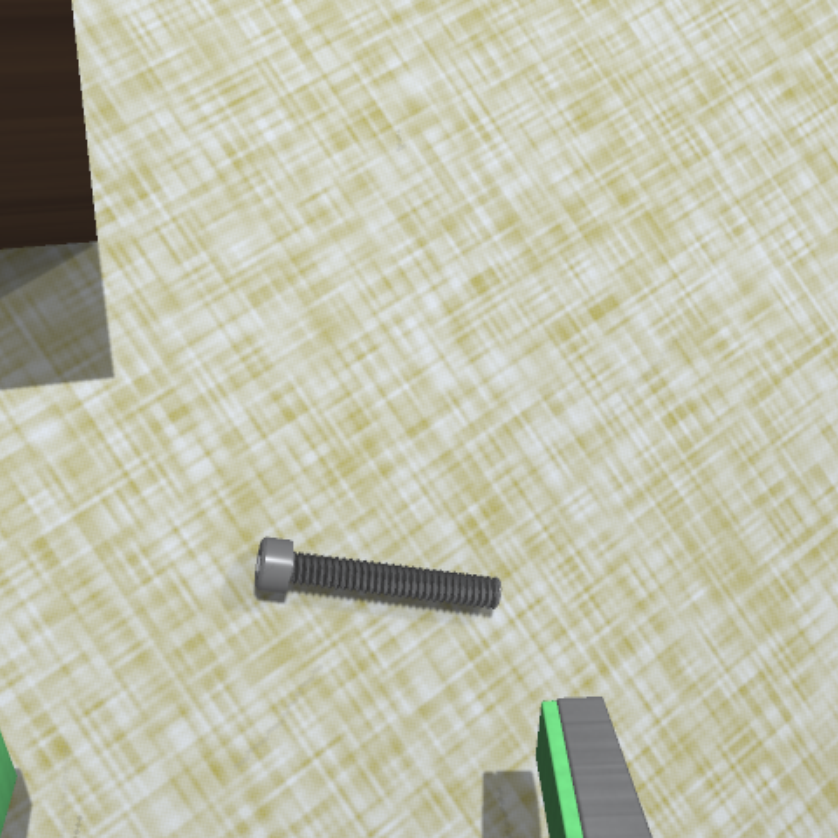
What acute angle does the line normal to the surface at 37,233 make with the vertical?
90°
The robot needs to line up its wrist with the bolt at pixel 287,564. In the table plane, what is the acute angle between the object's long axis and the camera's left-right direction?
6°
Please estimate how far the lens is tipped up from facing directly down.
18°
